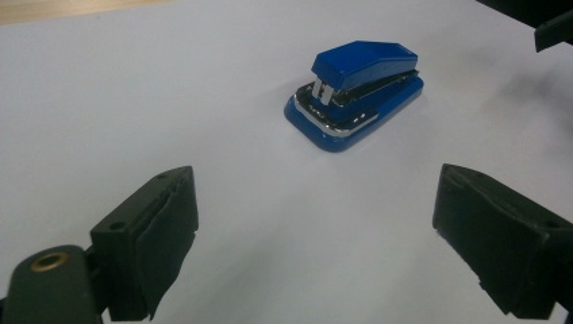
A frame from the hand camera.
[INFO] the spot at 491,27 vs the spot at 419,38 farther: the spot at 491,27
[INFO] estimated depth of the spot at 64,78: 20.3cm
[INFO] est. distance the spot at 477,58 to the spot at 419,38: 7.0cm
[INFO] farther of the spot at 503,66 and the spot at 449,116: the spot at 503,66
